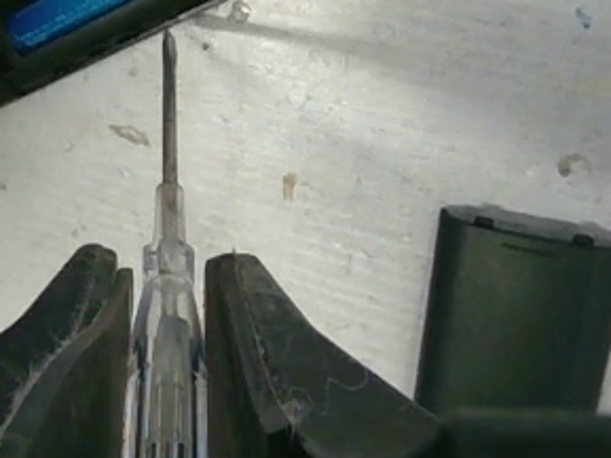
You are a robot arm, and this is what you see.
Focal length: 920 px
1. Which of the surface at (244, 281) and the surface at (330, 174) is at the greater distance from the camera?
The surface at (330, 174)
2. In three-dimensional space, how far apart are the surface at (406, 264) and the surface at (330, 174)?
2.8 centimeters
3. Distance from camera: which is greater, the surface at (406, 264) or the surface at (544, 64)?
The surface at (406, 264)
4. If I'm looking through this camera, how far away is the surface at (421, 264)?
22.0 centimeters
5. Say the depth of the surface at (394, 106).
20.3 centimeters
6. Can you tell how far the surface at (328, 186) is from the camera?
21.8 centimeters
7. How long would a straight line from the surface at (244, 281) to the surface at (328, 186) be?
10.0 centimeters
